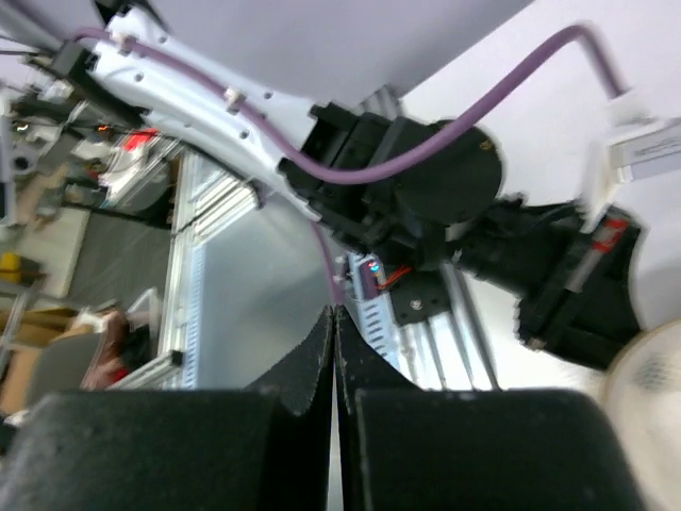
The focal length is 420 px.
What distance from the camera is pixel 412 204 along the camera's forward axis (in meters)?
0.216

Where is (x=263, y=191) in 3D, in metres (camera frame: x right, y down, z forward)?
(-0.142, -0.124, 0.789)

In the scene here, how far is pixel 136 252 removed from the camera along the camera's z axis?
3.275 metres

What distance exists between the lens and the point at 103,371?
1122 millimetres

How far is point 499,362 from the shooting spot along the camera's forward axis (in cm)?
39.7

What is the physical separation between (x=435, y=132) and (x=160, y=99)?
21.0cm

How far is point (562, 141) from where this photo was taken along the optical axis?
44.6cm

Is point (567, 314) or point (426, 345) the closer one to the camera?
point (567, 314)

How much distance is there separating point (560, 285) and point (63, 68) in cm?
37.8

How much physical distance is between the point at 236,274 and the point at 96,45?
0.472 metres

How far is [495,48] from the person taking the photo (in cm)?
56.2

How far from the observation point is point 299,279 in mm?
627

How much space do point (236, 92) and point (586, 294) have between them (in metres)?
0.269

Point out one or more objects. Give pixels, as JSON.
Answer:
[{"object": "purple cable", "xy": [351, 176]}]

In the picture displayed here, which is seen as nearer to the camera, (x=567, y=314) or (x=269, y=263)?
(x=567, y=314)

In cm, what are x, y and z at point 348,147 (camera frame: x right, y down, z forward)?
(0.7, -7.4, 28.2)

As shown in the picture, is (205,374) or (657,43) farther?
(205,374)

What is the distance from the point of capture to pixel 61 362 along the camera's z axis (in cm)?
123.8
